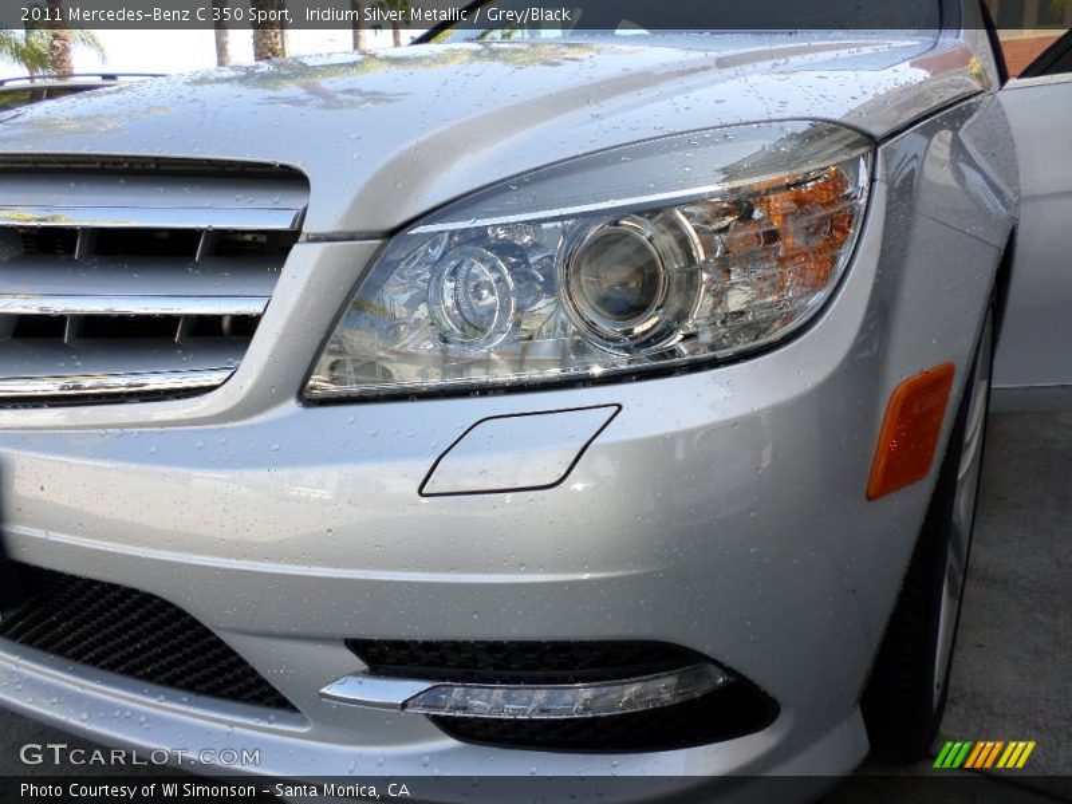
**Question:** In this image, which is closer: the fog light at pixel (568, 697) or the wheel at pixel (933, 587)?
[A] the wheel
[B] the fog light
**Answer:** [B]

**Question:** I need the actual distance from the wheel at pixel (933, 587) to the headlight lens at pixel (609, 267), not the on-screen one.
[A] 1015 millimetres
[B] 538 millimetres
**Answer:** [B]

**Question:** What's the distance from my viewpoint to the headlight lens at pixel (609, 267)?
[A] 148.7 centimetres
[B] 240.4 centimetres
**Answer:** [A]

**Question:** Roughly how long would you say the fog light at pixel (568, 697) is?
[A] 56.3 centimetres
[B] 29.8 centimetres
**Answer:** [B]

